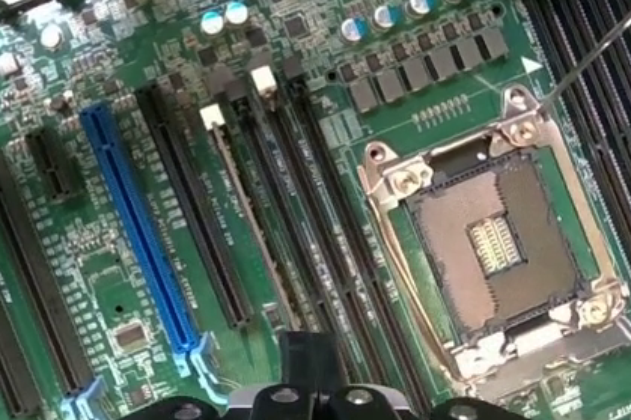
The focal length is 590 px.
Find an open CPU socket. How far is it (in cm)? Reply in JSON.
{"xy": [499, 246], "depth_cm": 21.8}
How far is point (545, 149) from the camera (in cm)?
21.9
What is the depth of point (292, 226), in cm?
21.1
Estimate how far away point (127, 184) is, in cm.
20.3
